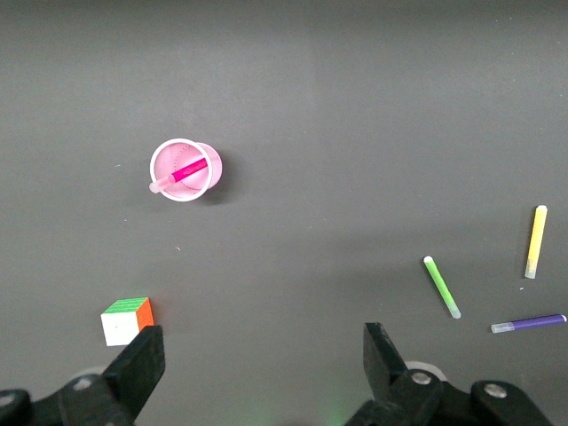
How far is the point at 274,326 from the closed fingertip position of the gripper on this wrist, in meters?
0.507

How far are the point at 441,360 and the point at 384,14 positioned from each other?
62.6cm

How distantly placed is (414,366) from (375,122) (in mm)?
466

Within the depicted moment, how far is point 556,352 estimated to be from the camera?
651 mm

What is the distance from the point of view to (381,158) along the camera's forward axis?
584 mm

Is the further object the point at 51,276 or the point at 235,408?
the point at 235,408

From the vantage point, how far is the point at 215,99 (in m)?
0.570

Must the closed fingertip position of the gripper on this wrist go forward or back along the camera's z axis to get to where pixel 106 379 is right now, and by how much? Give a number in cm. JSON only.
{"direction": "back", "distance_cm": 5.1}

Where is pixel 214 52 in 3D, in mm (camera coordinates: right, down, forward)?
(-117, -266, 555)

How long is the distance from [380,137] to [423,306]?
32.2 centimetres

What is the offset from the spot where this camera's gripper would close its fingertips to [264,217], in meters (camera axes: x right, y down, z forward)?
(-0.028, -0.060, 0.444)

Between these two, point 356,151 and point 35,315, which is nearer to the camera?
point 356,151

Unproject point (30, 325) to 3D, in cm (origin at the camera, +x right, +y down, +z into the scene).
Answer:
(-49.2, 20.8, 65.5)

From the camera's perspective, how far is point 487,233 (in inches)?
23.91

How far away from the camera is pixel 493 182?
0.589 meters

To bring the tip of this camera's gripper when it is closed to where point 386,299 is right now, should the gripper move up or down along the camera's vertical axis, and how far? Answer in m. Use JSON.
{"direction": "down", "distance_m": 0.091}

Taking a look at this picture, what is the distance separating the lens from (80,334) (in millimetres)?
657

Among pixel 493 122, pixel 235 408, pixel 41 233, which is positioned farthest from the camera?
pixel 235 408

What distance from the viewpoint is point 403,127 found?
574mm

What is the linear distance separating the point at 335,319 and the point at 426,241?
21.9 cm

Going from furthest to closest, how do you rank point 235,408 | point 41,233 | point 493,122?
1. point 235,408
2. point 41,233
3. point 493,122

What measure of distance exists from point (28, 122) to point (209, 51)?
0.332 meters

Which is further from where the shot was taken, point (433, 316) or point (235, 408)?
point (235, 408)

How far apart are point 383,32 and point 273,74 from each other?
0.614ft

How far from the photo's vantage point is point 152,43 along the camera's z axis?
553 mm

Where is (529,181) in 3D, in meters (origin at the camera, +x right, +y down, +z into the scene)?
(0.418, -0.061, 0.588)

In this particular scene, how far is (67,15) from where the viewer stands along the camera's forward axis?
546 mm
